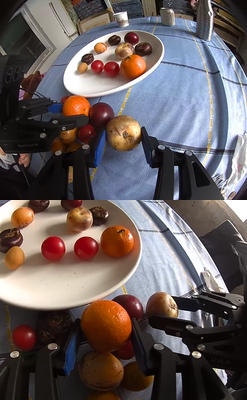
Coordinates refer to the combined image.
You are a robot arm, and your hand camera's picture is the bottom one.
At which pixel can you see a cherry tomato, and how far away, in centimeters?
(23, 337), 9.3 centimeters

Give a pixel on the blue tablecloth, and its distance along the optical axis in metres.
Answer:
(167, 252), 0.260 metres

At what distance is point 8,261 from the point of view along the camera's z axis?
0.100 meters

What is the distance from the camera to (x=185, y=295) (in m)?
0.232

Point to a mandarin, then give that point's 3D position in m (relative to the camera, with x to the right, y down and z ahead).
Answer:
(117, 241), at (-0.006, -0.074, 0.152)

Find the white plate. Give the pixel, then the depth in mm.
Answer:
(47, 290), 126 mm

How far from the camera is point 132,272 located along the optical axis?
0.148 metres

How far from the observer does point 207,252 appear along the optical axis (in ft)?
1.102

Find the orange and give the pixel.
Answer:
[105, 324]

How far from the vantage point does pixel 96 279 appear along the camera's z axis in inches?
6.10

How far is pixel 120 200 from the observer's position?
0.941 feet

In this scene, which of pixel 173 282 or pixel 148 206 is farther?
pixel 148 206

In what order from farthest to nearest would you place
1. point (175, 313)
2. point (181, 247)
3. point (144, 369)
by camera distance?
point (181, 247), point (175, 313), point (144, 369)

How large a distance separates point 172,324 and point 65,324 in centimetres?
10.9

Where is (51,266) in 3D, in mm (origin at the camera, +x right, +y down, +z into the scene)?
(-88, -42, 140)

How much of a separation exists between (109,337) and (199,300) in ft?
0.445

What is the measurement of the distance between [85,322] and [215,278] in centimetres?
36.7

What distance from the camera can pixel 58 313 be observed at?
0.117m

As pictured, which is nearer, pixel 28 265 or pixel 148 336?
pixel 148 336

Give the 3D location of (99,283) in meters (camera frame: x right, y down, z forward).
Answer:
(-0.028, -0.019, 0.150)

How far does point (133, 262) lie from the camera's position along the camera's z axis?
6.32 inches

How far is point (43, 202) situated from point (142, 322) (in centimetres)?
26.1

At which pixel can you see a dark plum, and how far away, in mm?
[129,303], 140 mm
